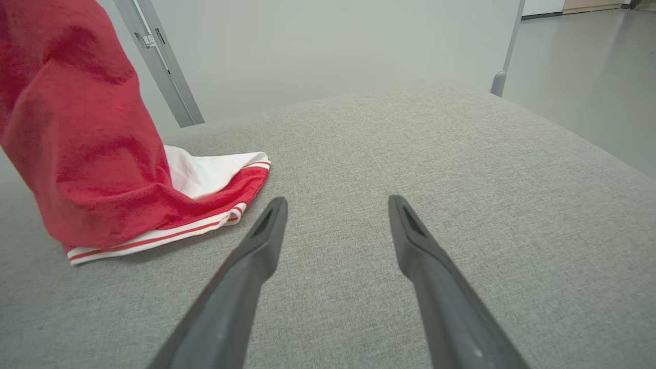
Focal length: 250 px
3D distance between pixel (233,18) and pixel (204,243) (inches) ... 24
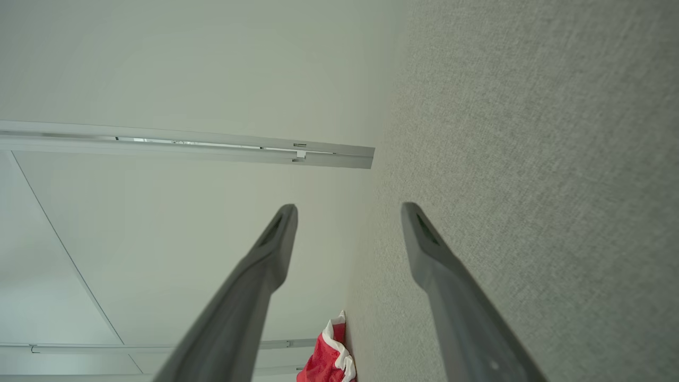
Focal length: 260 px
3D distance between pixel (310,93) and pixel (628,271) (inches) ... 26
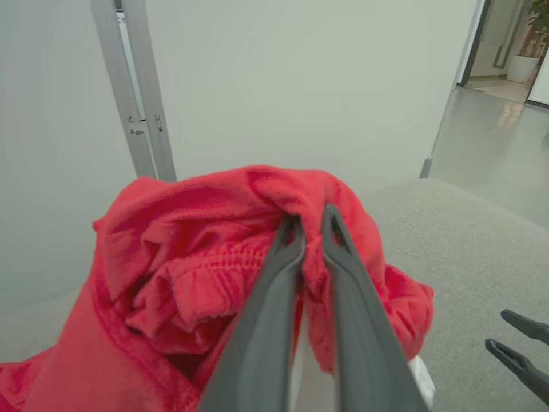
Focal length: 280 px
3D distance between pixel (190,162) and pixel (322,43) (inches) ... 16
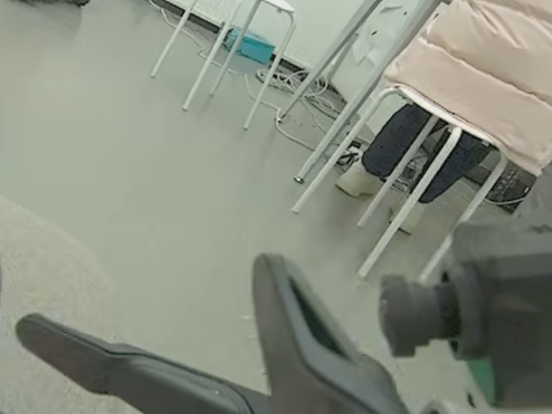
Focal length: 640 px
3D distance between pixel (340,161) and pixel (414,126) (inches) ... 11
